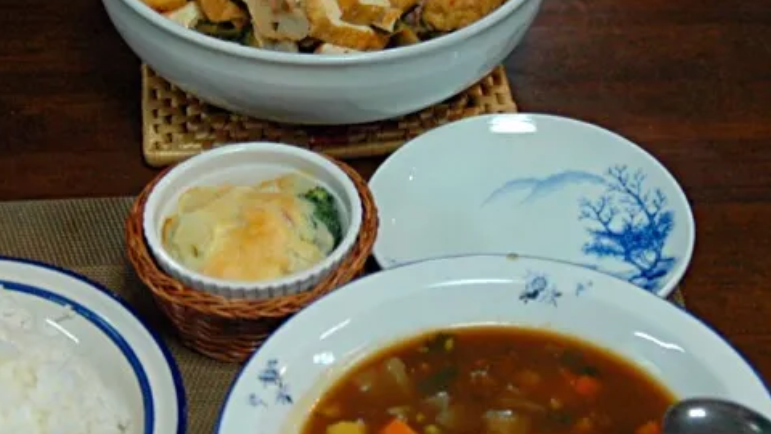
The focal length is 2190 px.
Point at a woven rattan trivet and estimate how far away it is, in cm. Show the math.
Position in the image: (346, 142)
Opposite edges: (143, 129), (516, 110)
Span in pixels = √((516 - 143)² + (129 - 110)²) = 373 px
Actual span ≈ 18.7 cm
Distance from the camera = focal length × actual span / span in pixels = 2190 × 18.7 / 373 = 109.8 cm
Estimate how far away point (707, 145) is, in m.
1.089
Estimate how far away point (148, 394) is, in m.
0.923
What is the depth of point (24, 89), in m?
1.140
